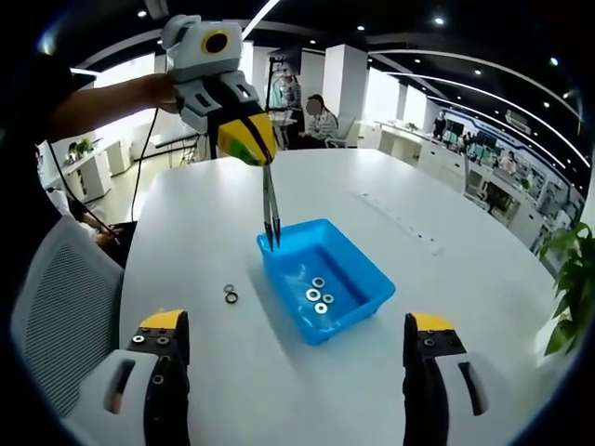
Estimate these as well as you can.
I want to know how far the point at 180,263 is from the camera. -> Depth: 28.2 centimeters.
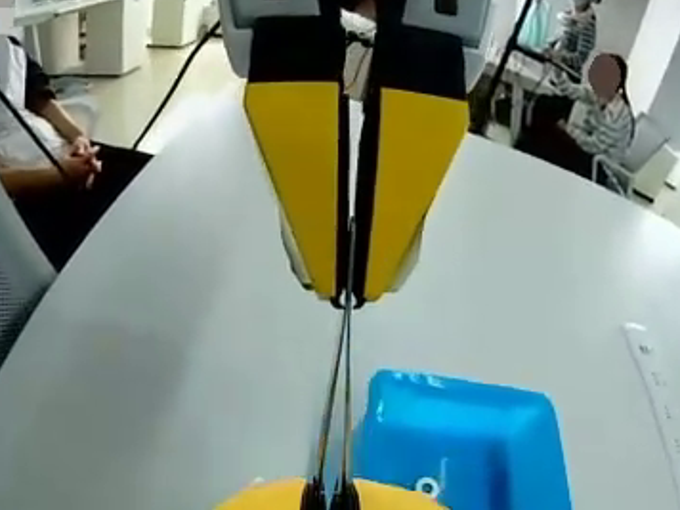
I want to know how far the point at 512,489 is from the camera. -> Depth: 21.1 centimeters.
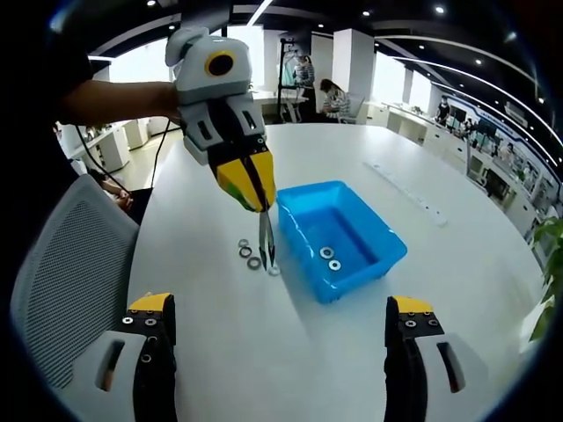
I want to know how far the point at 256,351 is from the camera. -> Depth: 15.1 centimeters.
